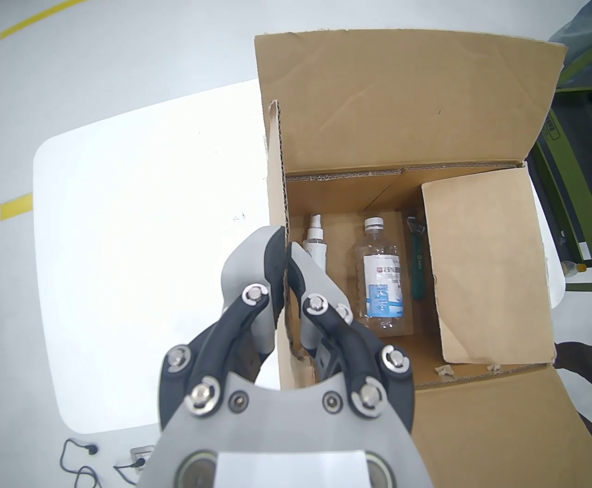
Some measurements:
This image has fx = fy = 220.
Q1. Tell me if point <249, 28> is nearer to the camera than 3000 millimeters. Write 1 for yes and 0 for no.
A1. 1

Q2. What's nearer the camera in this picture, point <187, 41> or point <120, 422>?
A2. Point <120, 422>.

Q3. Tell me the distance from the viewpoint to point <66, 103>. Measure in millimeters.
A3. 1100 millimeters.

